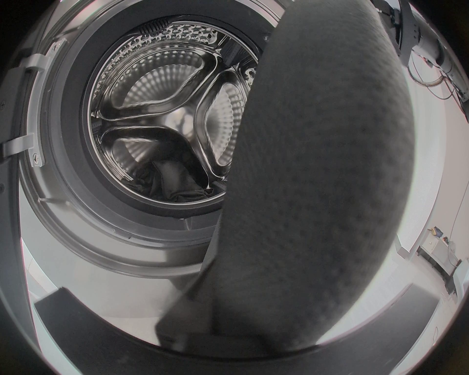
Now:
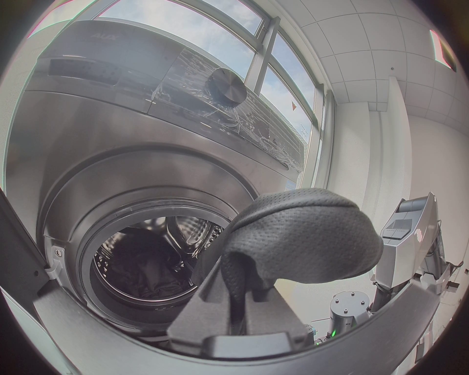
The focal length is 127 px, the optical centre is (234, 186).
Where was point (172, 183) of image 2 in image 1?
out of view
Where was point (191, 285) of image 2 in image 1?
[223, 191]
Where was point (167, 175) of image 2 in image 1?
out of view
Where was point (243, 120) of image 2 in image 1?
out of view
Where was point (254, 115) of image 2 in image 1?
out of view
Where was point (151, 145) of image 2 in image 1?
out of view
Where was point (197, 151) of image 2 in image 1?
out of view
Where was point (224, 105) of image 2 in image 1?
out of view
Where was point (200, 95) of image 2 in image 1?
out of view
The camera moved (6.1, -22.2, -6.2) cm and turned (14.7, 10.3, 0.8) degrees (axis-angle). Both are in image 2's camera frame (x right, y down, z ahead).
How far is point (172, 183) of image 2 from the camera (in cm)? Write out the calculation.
Match in image 1: out of view, so can't triangulate
Depth by eye: about 15.8 cm
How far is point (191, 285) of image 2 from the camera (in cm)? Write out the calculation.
Match in image 1: (223, 191)
Lens distortion: too large to triangulate
Depth by eye: about 31.4 cm
